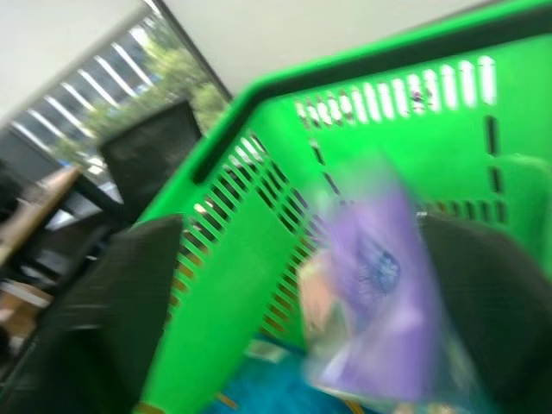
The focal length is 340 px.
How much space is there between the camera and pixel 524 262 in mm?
67

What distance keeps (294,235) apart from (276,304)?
0.247ft

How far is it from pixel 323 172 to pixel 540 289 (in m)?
0.278

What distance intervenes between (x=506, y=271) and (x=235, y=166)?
27.3 centimetres

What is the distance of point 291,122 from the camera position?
31.7 cm

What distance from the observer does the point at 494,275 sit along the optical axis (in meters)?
0.070

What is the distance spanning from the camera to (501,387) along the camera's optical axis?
70 millimetres

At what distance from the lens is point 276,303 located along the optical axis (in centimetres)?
34.0

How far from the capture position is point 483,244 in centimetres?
7.4

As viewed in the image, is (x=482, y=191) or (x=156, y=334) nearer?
(x=156, y=334)

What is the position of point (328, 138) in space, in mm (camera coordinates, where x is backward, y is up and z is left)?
(-305, 63, -47)

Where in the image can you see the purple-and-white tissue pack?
(379, 294)

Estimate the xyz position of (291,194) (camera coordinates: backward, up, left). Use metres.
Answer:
(-0.360, 0.015, -0.017)

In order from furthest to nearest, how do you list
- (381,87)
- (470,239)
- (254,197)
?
(254,197) → (381,87) → (470,239)

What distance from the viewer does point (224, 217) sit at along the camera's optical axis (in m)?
0.313

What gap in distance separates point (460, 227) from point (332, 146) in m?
0.233

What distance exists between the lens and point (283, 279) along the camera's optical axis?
0.350 meters

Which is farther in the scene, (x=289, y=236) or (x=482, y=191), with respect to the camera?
(x=289, y=236)
